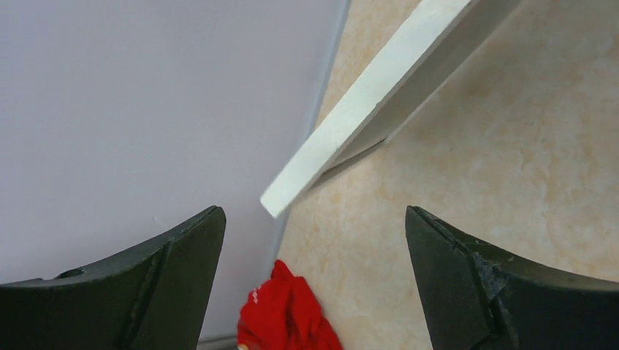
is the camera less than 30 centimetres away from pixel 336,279 no
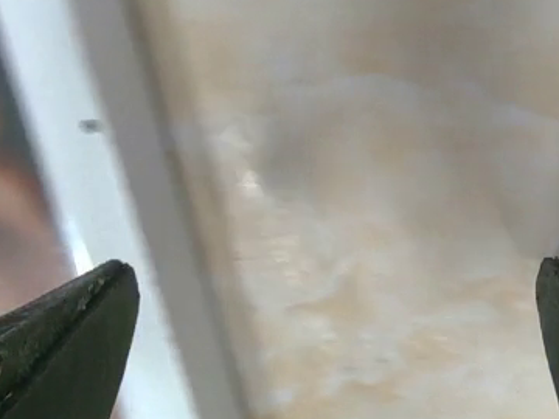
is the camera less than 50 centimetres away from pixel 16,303 yes
